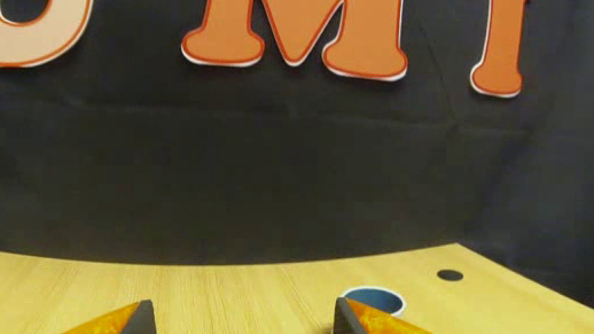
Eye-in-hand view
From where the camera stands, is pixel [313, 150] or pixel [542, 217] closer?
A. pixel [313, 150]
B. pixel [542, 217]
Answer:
A. pixel [313, 150]
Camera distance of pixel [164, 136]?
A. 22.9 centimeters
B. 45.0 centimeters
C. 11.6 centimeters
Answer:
B. 45.0 centimeters
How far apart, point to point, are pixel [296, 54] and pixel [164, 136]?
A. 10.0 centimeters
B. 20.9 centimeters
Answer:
B. 20.9 centimeters
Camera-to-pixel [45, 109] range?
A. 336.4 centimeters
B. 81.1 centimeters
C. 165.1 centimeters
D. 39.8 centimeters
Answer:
D. 39.8 centimeters
